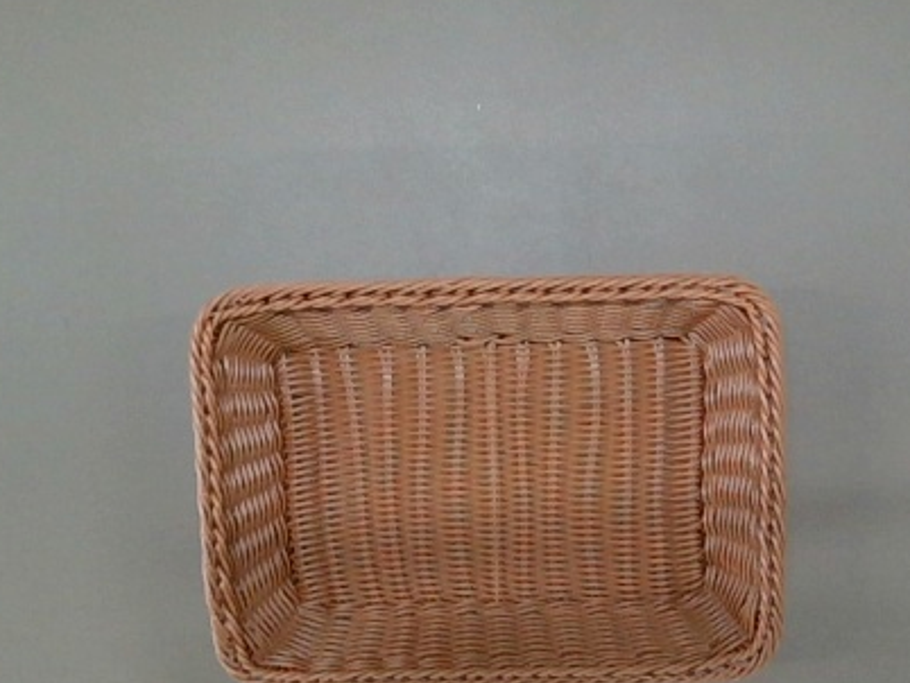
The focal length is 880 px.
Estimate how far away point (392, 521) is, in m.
0.575
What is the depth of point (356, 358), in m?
0.564
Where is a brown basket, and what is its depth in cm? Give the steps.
Position in the image: (471, 482)
Edge pixels: (199, 488), (781, 478)
Size in the image = √((781 − 199)² + (488 − 478)²) = 582 px
Real size ≈ 34.1 cm
Distance = focal length × real size / size in the image = 880 × 34.1 / 582 = 51.6 cm
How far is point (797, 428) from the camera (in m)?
0.575
